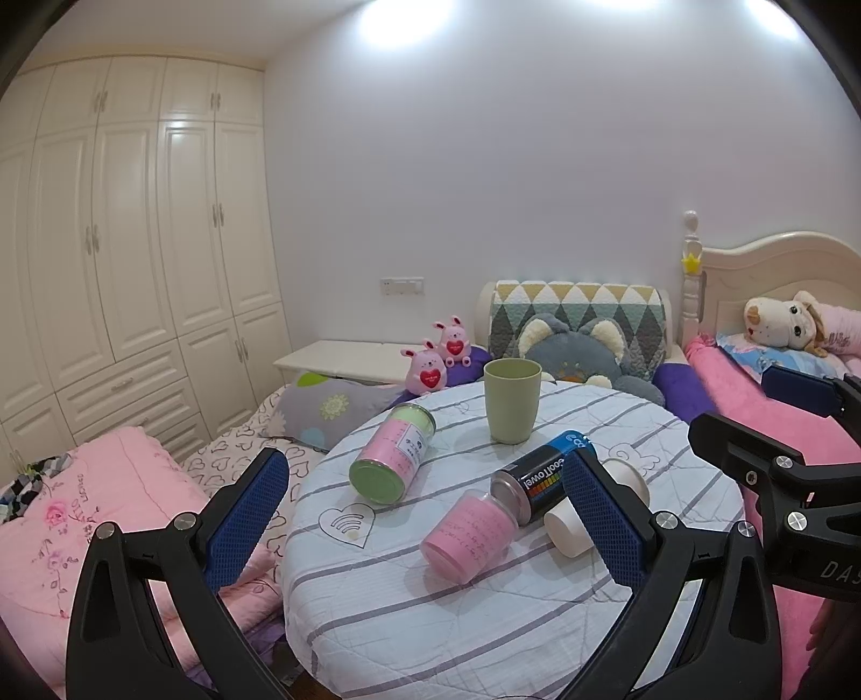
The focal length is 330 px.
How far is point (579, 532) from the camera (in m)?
0.229
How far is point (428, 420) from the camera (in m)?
0.434
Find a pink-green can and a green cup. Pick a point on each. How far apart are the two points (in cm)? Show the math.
Pink-green can: at (383, 470), depth ≈ 33.0 cm
Green cup: at (512, 380), depth ≈ 40.4 cm
Gap across the image ≈ 17.6 cm
Depth gap = 40.4 − 33.0 = 7.4 cm
Total distance = √(gap across the image² + depth gap²) = √(17.6² + 7.4²) = 19.1 cm
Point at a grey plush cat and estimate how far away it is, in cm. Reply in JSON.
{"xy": [590, 356], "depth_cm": 95.1}
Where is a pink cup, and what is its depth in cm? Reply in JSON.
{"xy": [479, 526], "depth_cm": 24.8}
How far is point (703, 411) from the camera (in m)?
0.611
